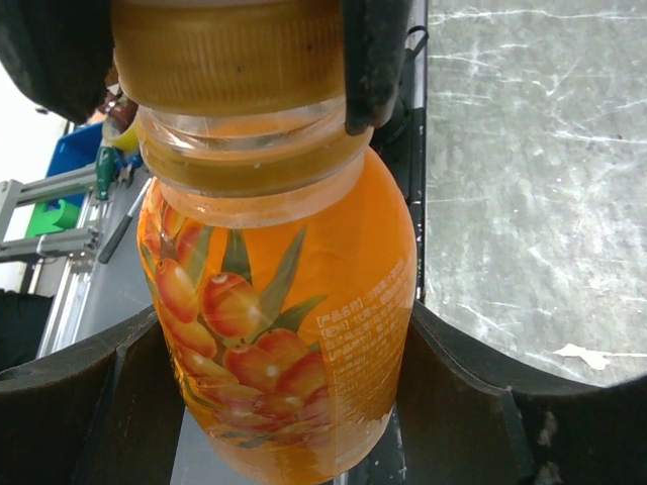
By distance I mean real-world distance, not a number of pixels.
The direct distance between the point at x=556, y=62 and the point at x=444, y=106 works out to 111 mm.
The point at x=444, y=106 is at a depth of 475 mm.
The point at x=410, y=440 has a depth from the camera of 111 mm.
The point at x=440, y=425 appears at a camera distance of 86 mm.
